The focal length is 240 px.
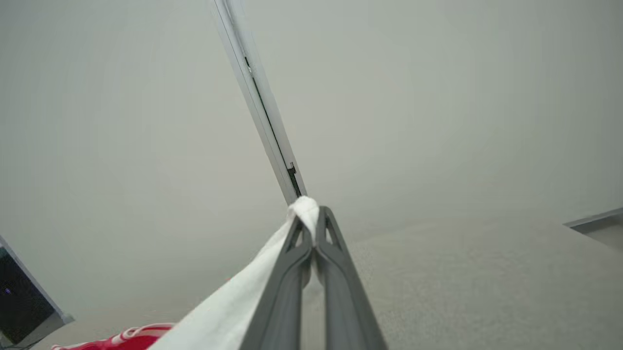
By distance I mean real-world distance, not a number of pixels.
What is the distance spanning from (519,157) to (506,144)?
5.5 centimetres

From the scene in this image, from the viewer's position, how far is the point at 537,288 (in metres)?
0.23

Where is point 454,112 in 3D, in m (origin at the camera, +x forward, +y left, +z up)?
(0.593, -0.364, 0.157)

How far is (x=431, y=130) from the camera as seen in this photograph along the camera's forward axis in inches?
24.10

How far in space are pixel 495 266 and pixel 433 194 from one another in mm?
426

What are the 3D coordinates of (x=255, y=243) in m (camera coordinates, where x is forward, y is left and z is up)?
(0.727, 0.161, -0.207)

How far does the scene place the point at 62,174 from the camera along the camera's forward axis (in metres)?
0.66

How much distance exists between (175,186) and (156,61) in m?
0.33

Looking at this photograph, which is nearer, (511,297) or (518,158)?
(511,297)

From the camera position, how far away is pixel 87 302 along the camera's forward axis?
2.704 ft

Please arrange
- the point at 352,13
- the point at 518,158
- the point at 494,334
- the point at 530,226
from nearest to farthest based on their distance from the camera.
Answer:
the point at 494,334, the point at 530,226, the point at 352,13, the point at 518,158

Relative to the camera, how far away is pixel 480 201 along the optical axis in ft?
2.19

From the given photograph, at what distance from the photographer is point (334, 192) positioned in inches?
27.05

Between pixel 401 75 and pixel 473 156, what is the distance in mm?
291

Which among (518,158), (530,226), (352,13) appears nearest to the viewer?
(530,226)

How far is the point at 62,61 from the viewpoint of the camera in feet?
1.85

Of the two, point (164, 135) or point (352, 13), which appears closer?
point (352, 13)

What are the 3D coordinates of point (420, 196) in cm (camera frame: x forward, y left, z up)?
(67.4, -31.2, -6.2)

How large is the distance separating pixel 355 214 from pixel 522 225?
0.42 meters

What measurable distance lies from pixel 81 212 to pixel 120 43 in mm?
511

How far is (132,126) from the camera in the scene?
623 millimetres

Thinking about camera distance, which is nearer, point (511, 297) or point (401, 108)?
point (511, 297)

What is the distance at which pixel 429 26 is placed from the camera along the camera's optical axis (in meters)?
0.53
